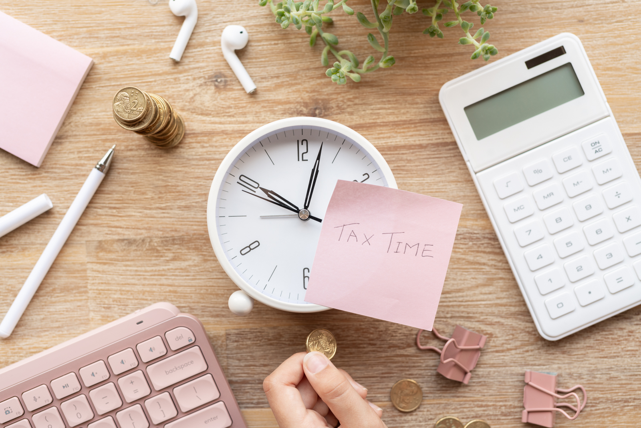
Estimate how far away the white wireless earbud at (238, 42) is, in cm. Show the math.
Edge pixels: (237, 25), (247, 92)
Actual size ≈ 4.3 cm
Size in pixels = √((247 - 237)² + (92 - 25)²) = 68 px
Focal length ≈ 950 px
Distance = focal length · actual size / size in pixels = 950 · 4.3 / 68 = 60.1 cm
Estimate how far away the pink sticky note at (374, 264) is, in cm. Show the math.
Edge pixels: (319, 237), (447, 267)
Actual size ≈ 7.5 cm
Size in pixels = √((447 - 319)² + (267 - 237)²) = 131 px
Distance = focal length · actual size / size in pixels = 950 · 7.5 / 131 = 54.4 cm
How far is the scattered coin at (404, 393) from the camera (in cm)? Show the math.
Edge pixels: (406, 378), (406, 412)
Actual size ≈ 2.1 cm
Size in pixels = 412 - 378 = 34 px
Distance = focal length · actual size / size in pixels = 950 · 2.1 / 34 = 58.7 cm
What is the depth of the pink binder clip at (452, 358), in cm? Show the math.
Edge pixels: (416, 336), (477, 360)
Actual size ≈ 4.1 cm
Size in pixels = √((477 - 416)² + (360 - 336)²) = 66 px
Distance = focal length · actual size / size in pixels = 950 · 4.1 / 66 = 59.0 cm
